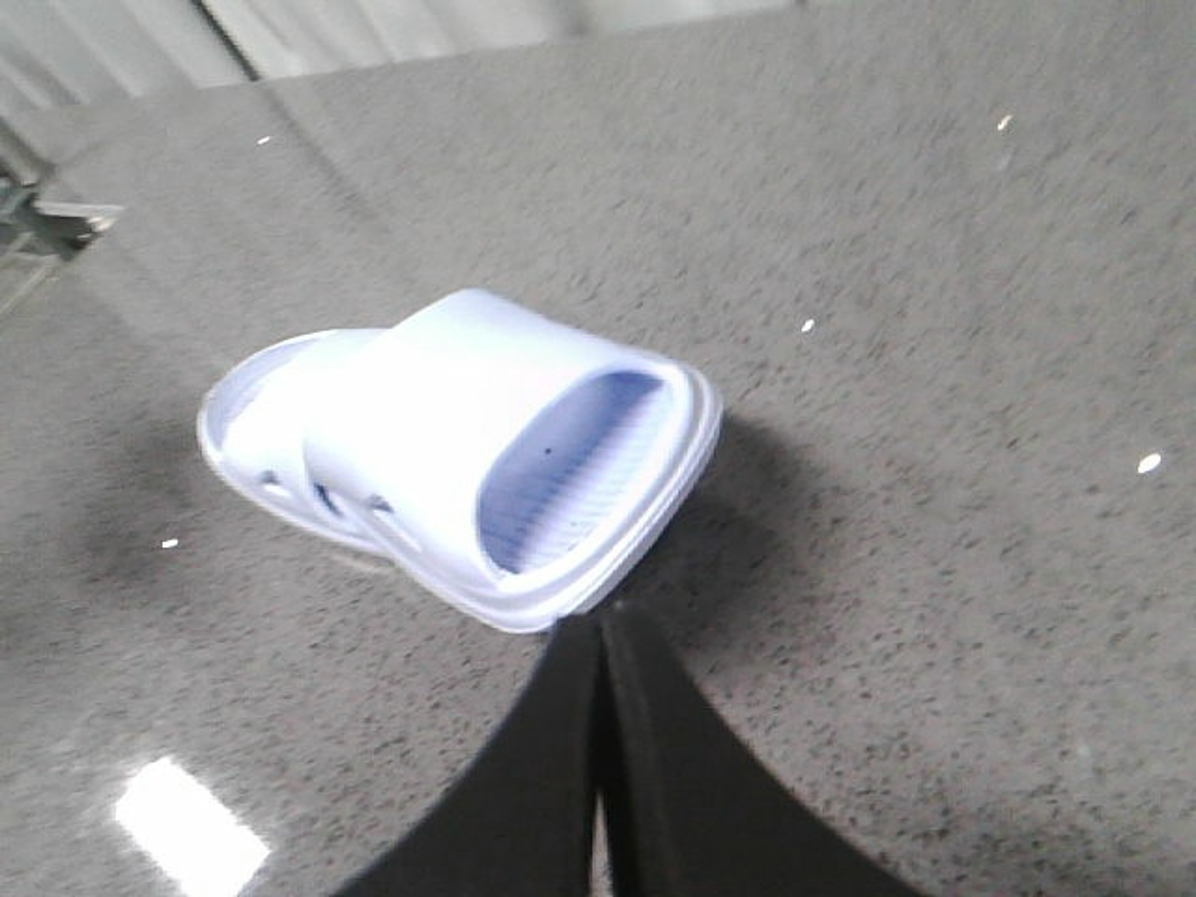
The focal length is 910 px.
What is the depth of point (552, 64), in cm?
62.3
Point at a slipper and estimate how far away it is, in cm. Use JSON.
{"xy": [483, 443], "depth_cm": 24.9}
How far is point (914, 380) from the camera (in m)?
0.318
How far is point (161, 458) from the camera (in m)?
0.509
